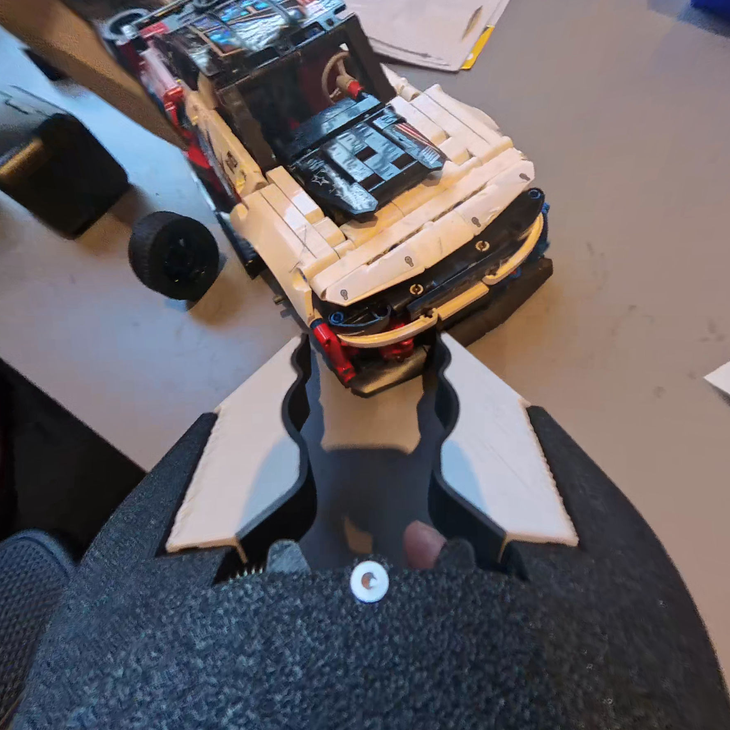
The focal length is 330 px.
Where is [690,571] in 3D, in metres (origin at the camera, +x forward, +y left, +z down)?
(0.116, -0.118, 0.075)

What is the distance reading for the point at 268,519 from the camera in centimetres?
6.4

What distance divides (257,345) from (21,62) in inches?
15.99

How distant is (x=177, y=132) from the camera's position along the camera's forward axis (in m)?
0.157

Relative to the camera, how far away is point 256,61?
0.148 meters

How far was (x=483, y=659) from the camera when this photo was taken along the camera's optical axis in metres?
0.043

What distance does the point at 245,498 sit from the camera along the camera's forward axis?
0.225 feet

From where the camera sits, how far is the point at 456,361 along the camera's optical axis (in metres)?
0.112

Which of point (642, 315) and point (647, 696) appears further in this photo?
point (642, 315)

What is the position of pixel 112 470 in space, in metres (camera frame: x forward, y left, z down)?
(0.252, 0.190, 0.080)

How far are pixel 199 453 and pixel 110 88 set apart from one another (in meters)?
0.161

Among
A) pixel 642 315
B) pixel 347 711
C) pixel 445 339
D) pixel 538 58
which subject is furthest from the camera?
pixel 538 58

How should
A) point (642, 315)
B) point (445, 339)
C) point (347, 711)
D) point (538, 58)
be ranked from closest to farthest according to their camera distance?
point (347, 711), point (445, 339), point (642, 315), point (538, 58)

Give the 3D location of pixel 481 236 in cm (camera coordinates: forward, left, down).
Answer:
(13.2, -4.6, -5.1)

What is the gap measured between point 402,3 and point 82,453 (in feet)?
1.416

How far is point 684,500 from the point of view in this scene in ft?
0.407

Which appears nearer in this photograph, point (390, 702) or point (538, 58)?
point (390, 702)

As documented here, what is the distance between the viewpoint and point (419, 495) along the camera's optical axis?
139 mm

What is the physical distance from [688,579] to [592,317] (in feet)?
0.355

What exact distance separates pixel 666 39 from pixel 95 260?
39.9 centimetres

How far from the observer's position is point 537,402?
146mm

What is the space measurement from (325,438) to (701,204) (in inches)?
8.93
